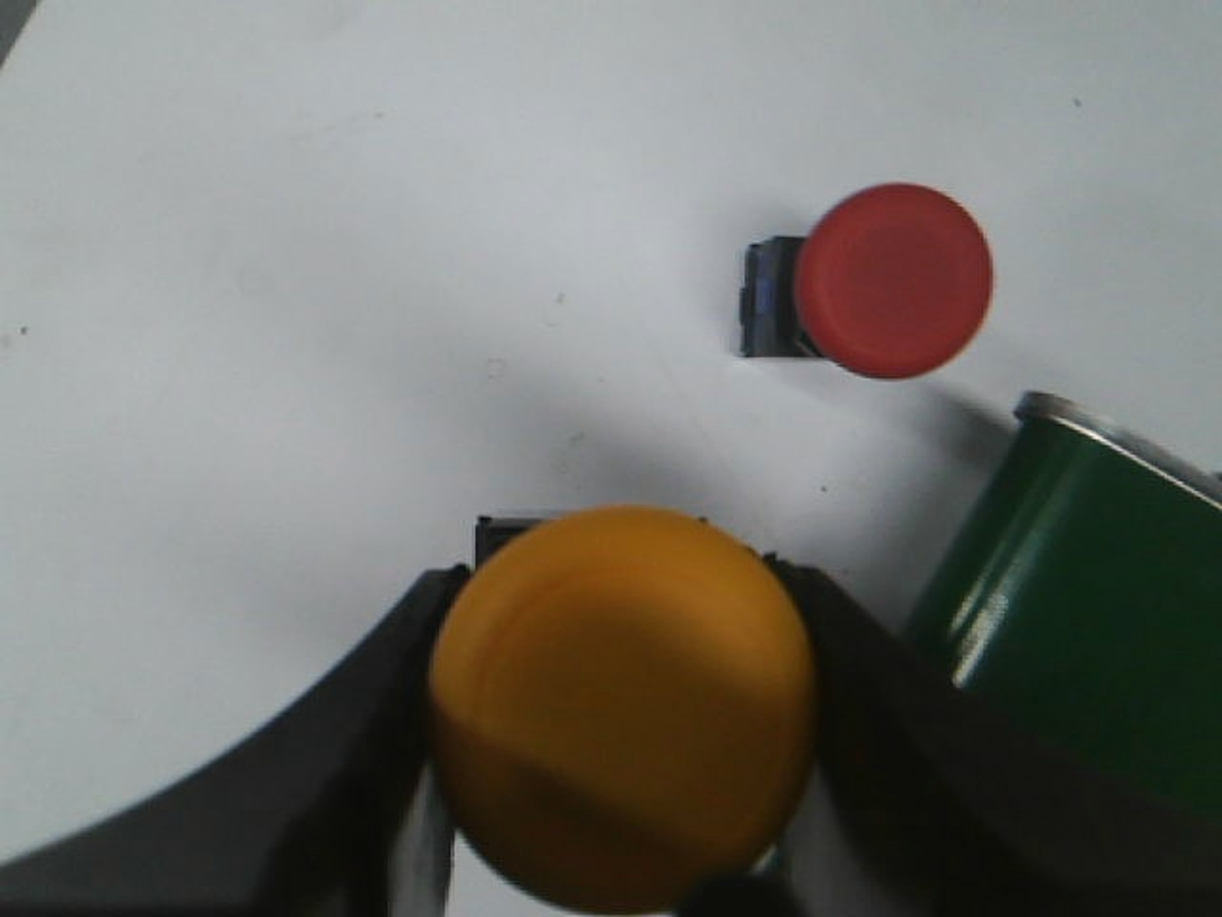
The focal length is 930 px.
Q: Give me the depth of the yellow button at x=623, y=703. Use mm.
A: Approx. 94 millimetres.
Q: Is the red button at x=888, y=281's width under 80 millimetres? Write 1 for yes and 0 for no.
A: 1
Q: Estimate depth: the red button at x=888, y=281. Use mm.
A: Approx. 180 millimetres.
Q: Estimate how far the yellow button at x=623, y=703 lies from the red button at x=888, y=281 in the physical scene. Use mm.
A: Approx. 114 millimetres.
